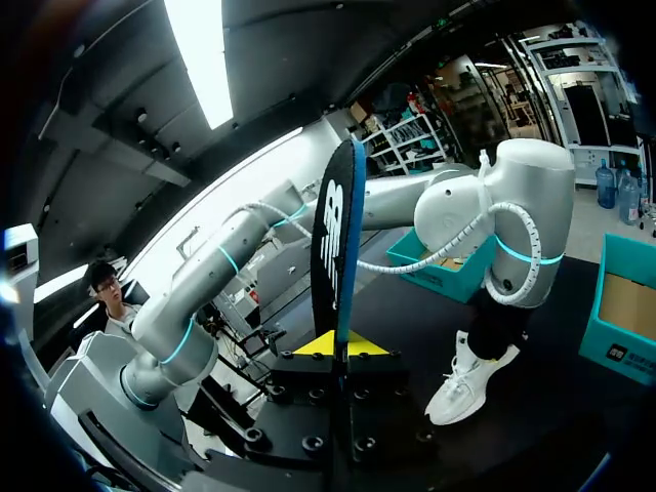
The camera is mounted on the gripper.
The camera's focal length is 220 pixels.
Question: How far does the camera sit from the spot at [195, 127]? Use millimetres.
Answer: The spot at [195, 127] sits about 2653 mm away.

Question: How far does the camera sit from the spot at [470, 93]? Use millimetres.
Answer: The spot at [470, 93] sits about 3521 mm away.

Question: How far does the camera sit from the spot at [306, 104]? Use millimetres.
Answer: The spot at [306, 104] sits about 4261 mm away.

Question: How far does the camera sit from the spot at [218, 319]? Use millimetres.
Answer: The spot at [218, 319] sits about 2203 mm away.

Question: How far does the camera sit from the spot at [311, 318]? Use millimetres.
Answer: The spot at [311, 318] sits about 1042 mm away.

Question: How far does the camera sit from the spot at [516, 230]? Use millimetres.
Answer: The spot at [516, 230] sits about 174 mm away.

